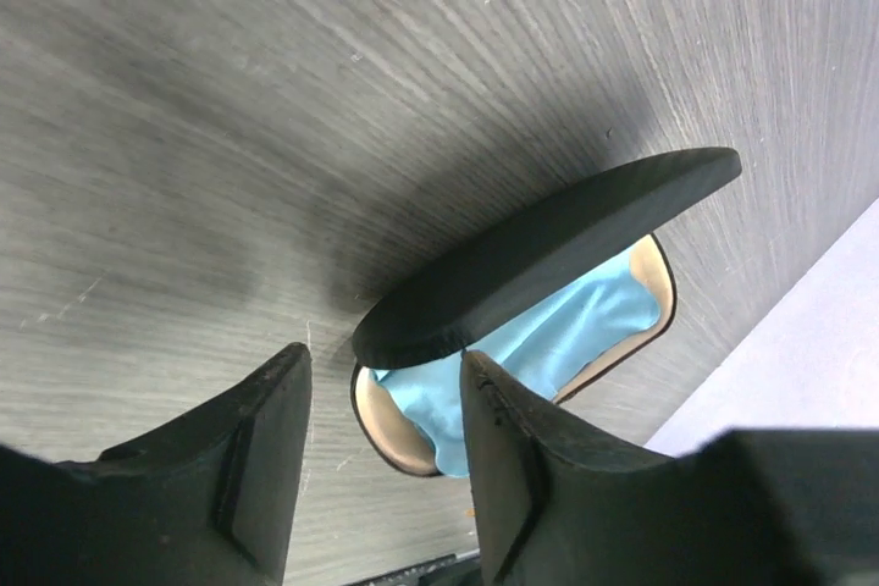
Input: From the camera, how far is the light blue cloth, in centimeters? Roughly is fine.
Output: ~23 cm
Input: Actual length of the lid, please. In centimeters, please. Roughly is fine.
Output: ~14 cm
